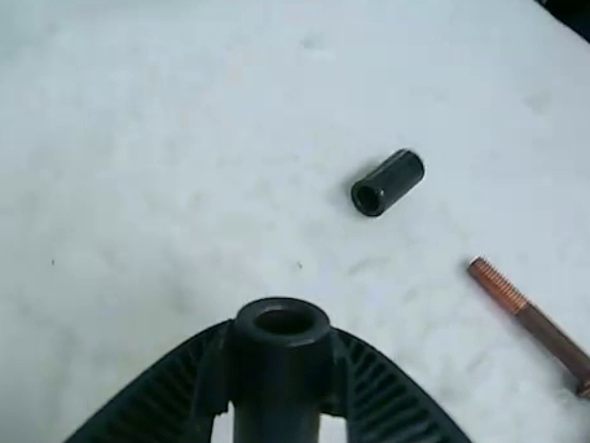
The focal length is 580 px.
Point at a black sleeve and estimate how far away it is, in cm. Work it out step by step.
Pixel: (281, 395)
Opposite edges: (228, 392), (330, 392)
Apparent span = 330 − 228 = 102 px
Actual span ≈ 2.2 cm
Depth = focal length × actual span / apparent span = 580 × 2.2 / 102 = 12.5 cm
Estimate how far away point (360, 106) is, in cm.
29.4
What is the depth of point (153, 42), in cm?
27.1
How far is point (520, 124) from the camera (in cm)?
33.0
